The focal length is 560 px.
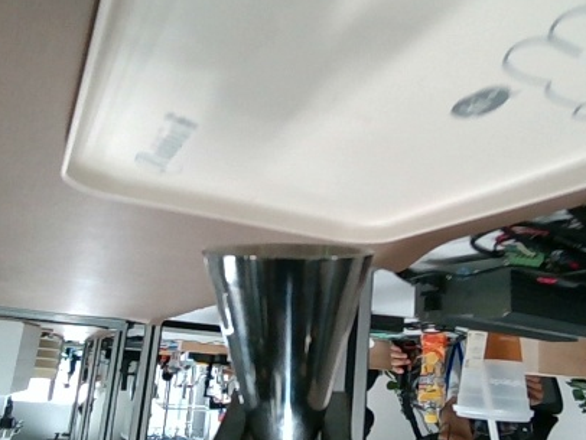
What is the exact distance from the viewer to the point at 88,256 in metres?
0.65

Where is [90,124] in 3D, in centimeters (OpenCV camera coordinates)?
(-9.8, -4.6, 27.8)

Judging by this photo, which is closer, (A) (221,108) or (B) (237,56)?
(B) (237,56)

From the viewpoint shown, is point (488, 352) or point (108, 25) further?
point (488, 352)

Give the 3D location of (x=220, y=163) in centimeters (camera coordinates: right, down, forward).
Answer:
(-4.0, -3.1, 31.3)

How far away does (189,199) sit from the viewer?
374 millimetres

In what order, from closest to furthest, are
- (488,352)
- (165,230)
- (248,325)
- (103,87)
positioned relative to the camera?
(248,325)
(103,87)
(165,230)
(488,352)

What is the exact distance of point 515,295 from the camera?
0.48 meters

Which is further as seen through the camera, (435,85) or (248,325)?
(435,85)

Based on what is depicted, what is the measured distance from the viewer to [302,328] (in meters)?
0.12

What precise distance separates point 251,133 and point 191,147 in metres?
0.04

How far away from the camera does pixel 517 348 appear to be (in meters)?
0.85

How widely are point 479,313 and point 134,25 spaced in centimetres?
42.3

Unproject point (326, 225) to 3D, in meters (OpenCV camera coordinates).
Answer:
(0.025, 0.004, 0.408)

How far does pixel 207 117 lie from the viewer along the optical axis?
0.843 feet

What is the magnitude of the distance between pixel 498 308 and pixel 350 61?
14.34 inches

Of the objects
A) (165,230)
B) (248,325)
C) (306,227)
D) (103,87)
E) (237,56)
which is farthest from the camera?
(165,230)

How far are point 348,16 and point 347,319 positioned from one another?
9.8 cm

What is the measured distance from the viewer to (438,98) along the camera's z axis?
220 mm

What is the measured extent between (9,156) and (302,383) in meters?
0.29

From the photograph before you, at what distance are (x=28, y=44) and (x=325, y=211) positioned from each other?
219 mm

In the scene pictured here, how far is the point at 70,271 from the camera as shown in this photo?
2.595ft

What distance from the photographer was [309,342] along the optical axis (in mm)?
119
